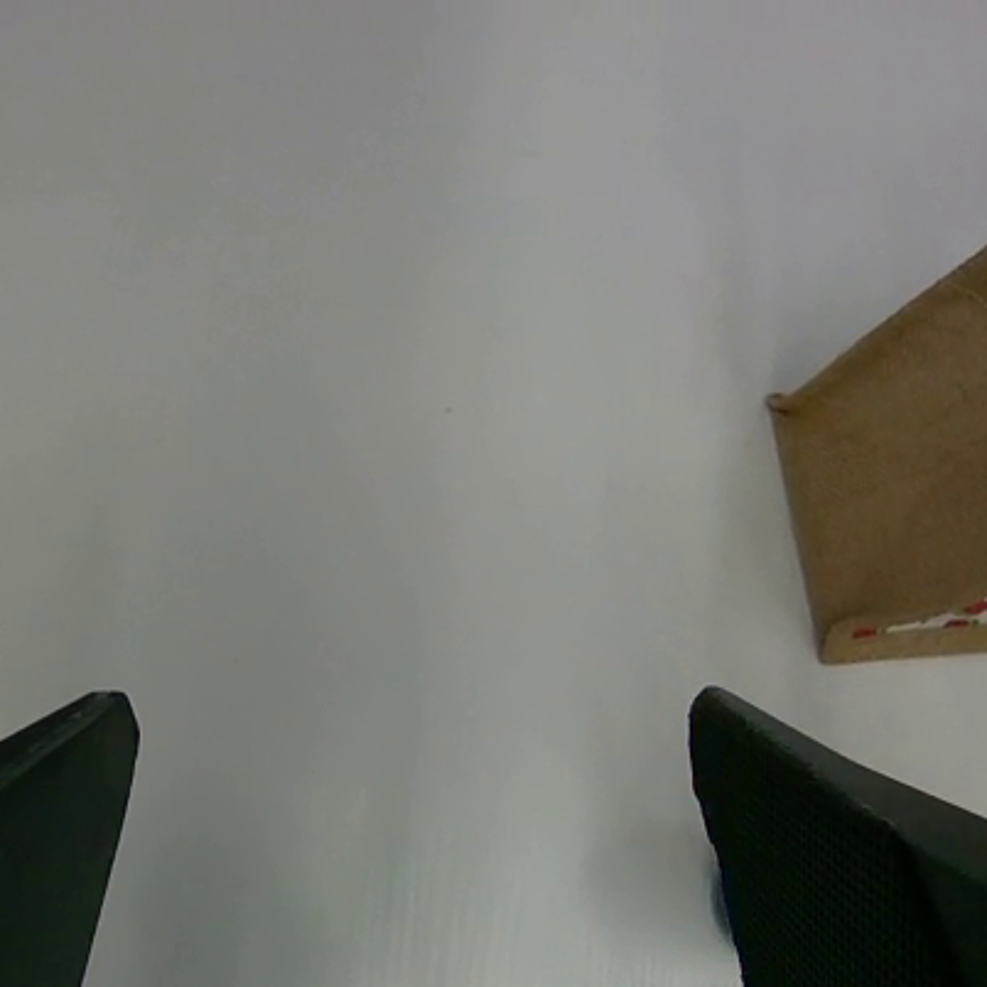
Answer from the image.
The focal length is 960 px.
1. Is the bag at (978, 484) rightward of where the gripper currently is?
Yes
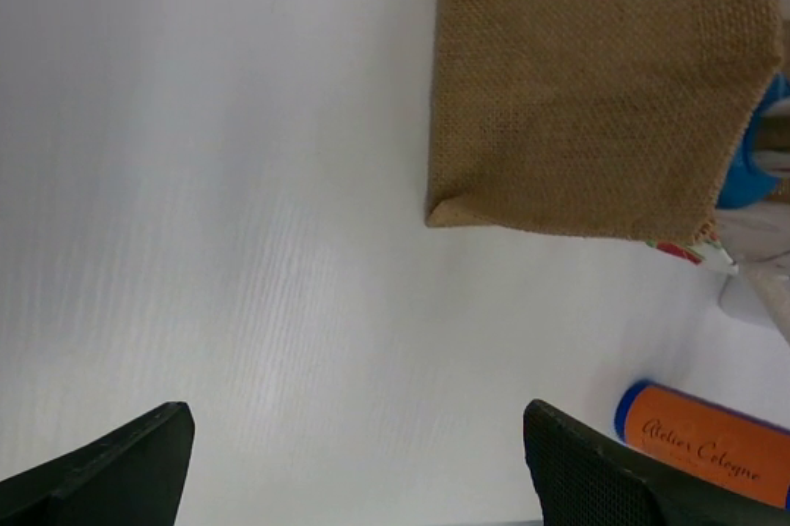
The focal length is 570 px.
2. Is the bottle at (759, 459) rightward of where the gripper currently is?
Yes
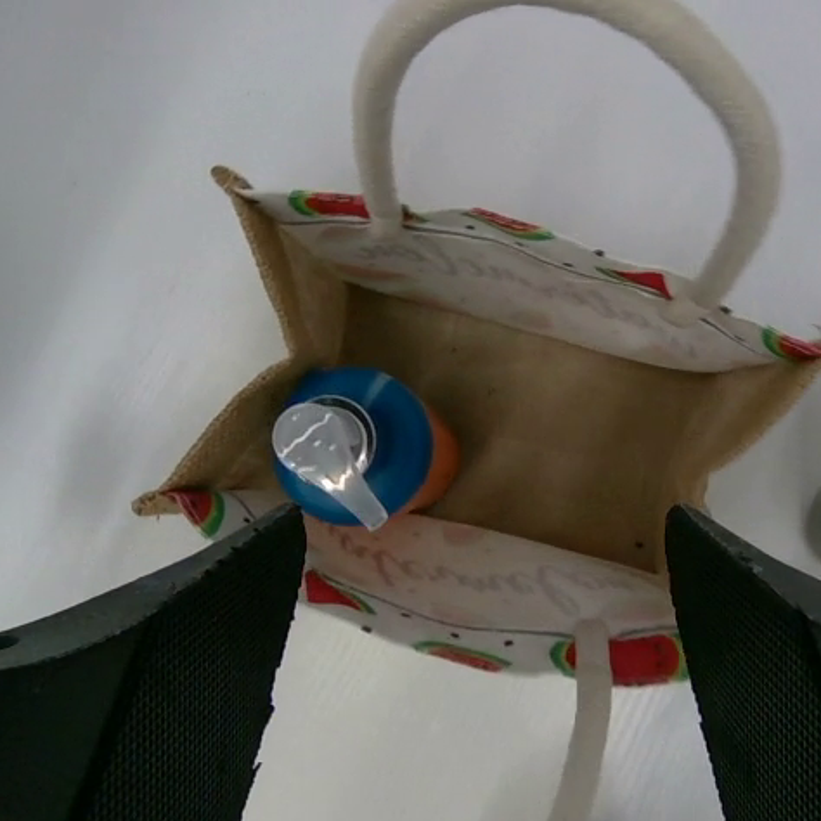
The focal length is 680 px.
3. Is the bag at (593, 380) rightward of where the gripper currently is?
Yes
